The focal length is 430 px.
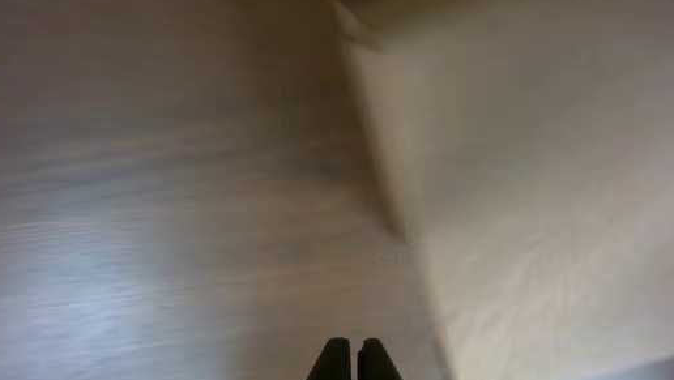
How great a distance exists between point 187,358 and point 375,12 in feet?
0.764

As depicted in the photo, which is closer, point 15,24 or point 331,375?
point 331,375

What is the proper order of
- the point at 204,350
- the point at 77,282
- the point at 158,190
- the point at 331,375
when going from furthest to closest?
1. the point at 204,350
2. the point at 77,282
3. the point at 158,190
4. the point at 331,375

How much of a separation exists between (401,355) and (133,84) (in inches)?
8.90

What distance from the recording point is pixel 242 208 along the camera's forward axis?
8.92 inches

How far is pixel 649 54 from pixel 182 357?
0.282 metres

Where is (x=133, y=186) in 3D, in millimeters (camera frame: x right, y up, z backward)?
(-101, 2, -218)

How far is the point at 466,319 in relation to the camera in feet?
0.429

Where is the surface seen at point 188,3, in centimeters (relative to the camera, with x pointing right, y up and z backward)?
(-6.2, 7.8, -18.4)

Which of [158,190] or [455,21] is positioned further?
[158,190]

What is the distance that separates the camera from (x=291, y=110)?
205mm

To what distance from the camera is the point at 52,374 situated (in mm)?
272

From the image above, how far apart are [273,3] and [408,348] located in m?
0.222

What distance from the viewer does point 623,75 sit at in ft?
0.320

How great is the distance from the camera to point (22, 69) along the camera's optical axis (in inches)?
7.58

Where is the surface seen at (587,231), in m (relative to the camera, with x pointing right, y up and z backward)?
(0.072, -0.012, -0.116)

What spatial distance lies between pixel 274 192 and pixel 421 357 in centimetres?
15.7

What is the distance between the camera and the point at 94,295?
24.6cm

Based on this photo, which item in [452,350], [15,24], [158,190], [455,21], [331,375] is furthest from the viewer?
[158,190]

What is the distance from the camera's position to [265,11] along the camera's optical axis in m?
0.186

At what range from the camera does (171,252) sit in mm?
237

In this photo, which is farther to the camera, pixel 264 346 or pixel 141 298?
pixel 264 346

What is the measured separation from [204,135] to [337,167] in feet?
0.217
